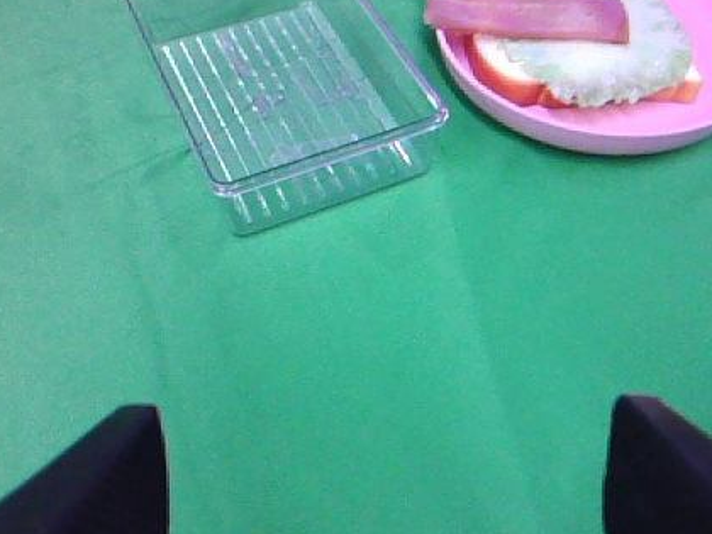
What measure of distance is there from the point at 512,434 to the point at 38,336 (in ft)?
0.77

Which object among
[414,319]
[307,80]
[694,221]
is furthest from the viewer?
[307,80]

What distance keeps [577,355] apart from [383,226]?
0.12 metres

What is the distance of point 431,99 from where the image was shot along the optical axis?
1.472 ft

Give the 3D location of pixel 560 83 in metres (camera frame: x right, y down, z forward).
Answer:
(0.121, -0.109, 0.490)

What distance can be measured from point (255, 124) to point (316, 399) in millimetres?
186

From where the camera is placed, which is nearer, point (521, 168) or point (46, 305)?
point (46, 305)

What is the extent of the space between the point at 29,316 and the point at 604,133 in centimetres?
31.8

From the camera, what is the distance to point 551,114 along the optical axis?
19.68 inches

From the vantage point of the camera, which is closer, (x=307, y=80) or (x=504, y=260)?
(x=504, y=260)

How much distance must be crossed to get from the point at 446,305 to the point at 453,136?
0.395ft

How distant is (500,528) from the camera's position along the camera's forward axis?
0.36 meters

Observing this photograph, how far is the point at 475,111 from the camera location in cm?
50.9

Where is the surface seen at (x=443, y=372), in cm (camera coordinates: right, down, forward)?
(4.2, 5.1, 40.7)

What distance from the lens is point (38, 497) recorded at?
0.09 metres

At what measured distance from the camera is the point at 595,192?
0.47 m

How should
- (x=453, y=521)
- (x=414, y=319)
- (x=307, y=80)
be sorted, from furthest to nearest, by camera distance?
(x=307, y=80)
(x=414, y=319)
(x=453, y=521)

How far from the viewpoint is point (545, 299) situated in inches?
16.94

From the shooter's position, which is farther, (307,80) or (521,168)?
(307,80)

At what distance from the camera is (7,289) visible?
0.44 meters

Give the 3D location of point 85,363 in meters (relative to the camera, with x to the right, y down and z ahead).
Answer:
(-0.130, 0.046, 0.413)

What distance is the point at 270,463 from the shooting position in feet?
1.25

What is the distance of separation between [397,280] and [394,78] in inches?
5.04
